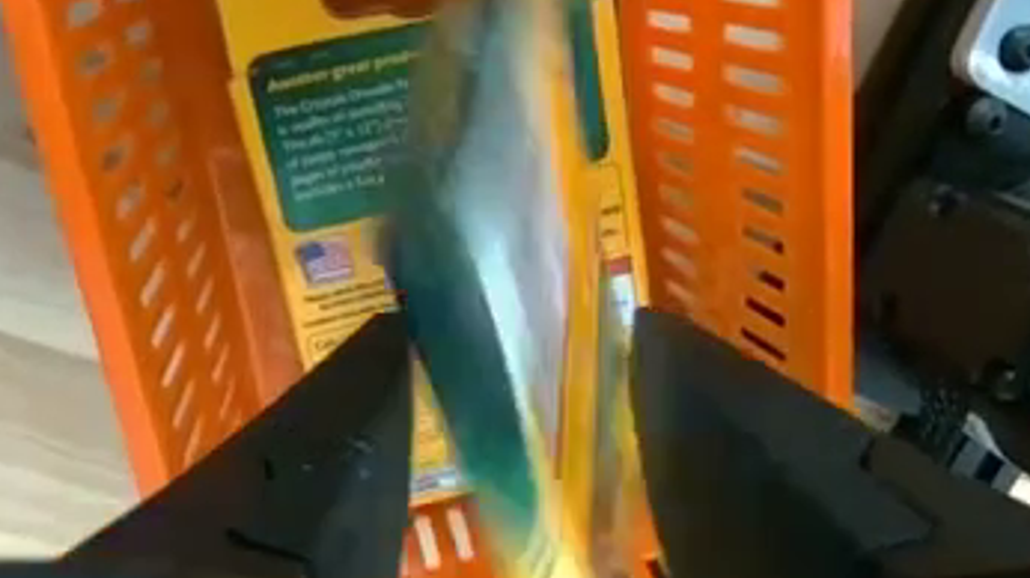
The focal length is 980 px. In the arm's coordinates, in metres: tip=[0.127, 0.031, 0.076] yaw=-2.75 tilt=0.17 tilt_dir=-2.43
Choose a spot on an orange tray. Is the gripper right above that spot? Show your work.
Orange tray: at (102, 269)
Going straight down, the gripper lands at: (433, 157)
Offset right in the image ≈ -0.053 m
Offset up in the image ≈ 0.002 m
Image right, in the arm's axes = (cos(yaw), sin(yaw)) = (cos(-2.75), sin(-2.75)) = (-0.924, -0.382)
Image up, in the arm's axes = (-sin(yaw), cos(yaw)) = (0.382, -0.924)
Move = offset right × image right + offset up × image up = -0.053 × (-0.924, -0.382) + 0.002 × (0.382, -0.924) = (0.050, 0.018) m
Goal = tip + move = (0.127, 0.031) + (0.050, 0.018) = (0.177, 0.049) m
Length of the move = √(0.050² + 0.018²) = 0.053 m
Lined up (within 0.02 m)? 0.053 ≥ 0.02, so no
